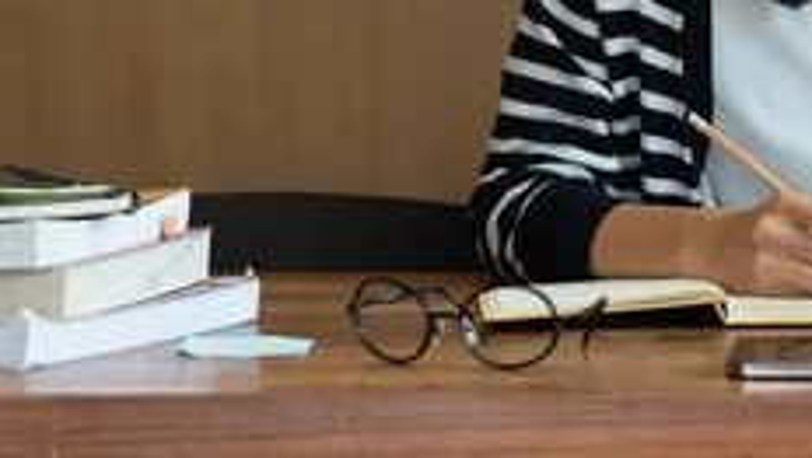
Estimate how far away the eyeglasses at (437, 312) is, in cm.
212.7
